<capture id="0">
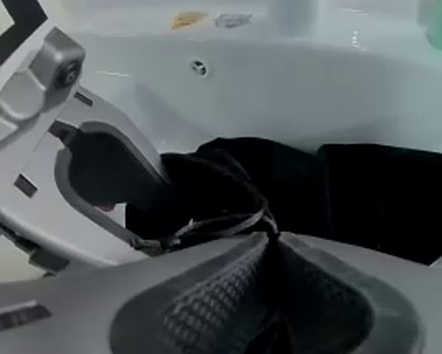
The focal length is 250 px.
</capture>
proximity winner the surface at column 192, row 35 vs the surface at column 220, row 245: the surface at column 220, row 245
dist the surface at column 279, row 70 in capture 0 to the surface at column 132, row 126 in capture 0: 13.0 cm
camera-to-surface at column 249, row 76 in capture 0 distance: 21.8 cm
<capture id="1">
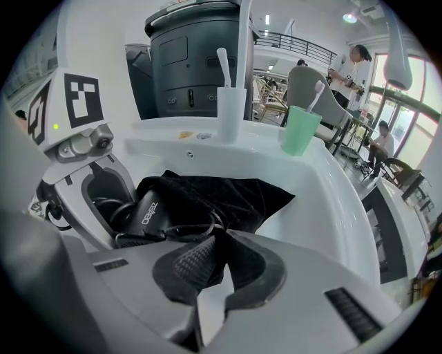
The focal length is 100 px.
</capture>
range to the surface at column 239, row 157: 22.4 cm
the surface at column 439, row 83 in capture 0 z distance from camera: 13.9 cm
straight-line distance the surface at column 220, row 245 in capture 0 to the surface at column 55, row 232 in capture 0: 6.9 cm
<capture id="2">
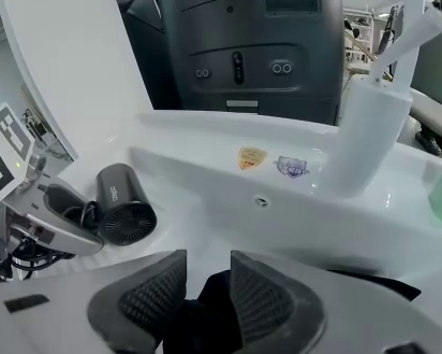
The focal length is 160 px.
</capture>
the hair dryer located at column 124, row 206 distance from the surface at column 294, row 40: 47.2 cm
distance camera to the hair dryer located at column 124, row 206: 15.9 cm
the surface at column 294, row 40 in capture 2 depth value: 29.6 cm
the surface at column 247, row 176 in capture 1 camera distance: 24.4 cm
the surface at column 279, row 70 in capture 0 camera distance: 19.9 cm
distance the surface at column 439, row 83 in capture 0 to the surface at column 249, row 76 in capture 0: 16.8 cm
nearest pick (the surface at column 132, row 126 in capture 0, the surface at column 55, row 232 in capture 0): the surface at column 55, row 232 in capture 0
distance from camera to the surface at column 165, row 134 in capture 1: 27.7 cm
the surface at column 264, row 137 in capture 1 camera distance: 24.5 cm
